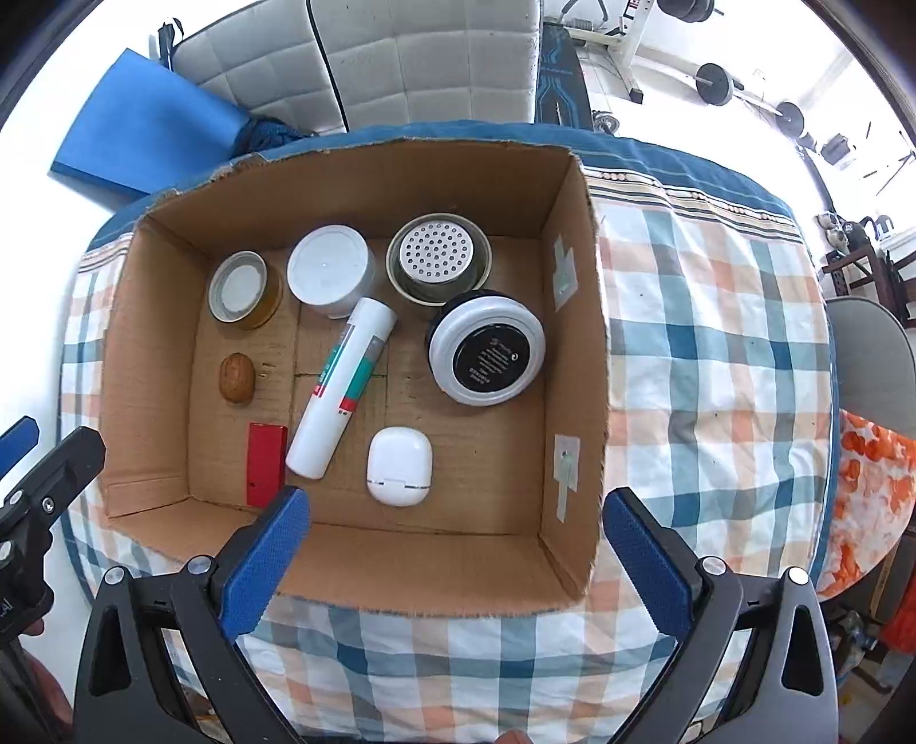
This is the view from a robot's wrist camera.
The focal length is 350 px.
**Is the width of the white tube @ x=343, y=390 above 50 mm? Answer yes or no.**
no

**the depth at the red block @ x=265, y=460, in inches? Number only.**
9.0

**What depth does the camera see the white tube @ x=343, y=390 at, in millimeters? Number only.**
215

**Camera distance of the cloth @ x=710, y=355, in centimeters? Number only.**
22.9

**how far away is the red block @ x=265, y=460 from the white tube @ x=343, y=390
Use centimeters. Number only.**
8.7

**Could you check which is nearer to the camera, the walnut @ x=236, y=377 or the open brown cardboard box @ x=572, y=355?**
open brown cardboard box

